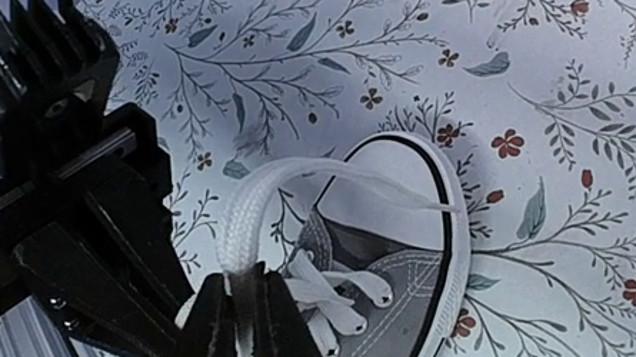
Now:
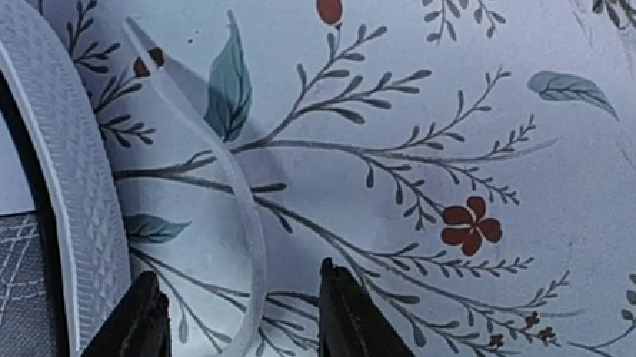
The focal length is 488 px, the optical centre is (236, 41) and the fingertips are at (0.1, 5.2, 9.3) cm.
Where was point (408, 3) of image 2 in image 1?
[621, 181]
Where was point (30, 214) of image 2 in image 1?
[441, 252]
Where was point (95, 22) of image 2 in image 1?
[467, 172]
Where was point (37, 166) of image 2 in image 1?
[450, 230]
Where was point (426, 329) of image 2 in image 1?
[608, 346]
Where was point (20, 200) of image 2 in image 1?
[438, 244]
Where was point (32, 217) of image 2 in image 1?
[441, 254]
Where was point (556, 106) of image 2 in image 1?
out of view
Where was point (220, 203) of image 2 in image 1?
[519, 270]
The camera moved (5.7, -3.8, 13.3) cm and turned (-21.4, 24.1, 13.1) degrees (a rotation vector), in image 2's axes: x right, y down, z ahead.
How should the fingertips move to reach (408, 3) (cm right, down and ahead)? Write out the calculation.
Same point in image 1: (621, 181)
Lens distortion: too large to triangulate
Depth ≈ 10.8 cm
Right of the camera ≈ 4.0 cm
Down from the camera ≈ -0.9 cm
From the fingertips = (right, down, depth) − fingertips = (4.0, -0.9, 10.8) − (0.1, 5.2, 9.3) = (3.9, -6.1, 1.5) cm
Between the fingers? no
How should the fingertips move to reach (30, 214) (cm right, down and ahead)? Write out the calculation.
Same point in image 1: (441, 252)
Lens distortion: too large to triangulate
Depth ≈ 9.8 cm
Right of the camera ≈ -4.6 cm
Down from the camera ≈ 3.9 cm
From the fingertips = (right, down, depth) − fingertips = (-4.6, 3.9, 9.8) − (0.1, 5.2, 9.3) = (-4.7, -1.3, 0.5) cm
Between the fingers? maybe
